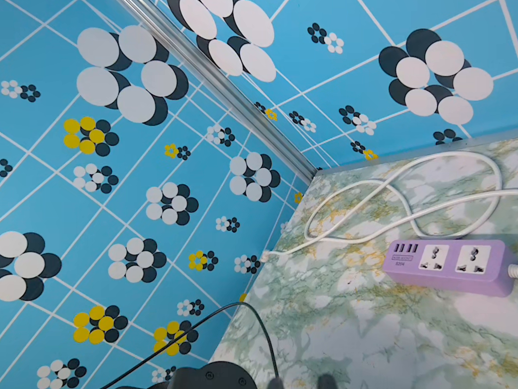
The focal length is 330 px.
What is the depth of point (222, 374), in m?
0.273
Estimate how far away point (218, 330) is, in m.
0.831
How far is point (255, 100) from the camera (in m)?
0.831
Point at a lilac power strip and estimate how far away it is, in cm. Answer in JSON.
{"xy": [451, 264], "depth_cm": 38.6}
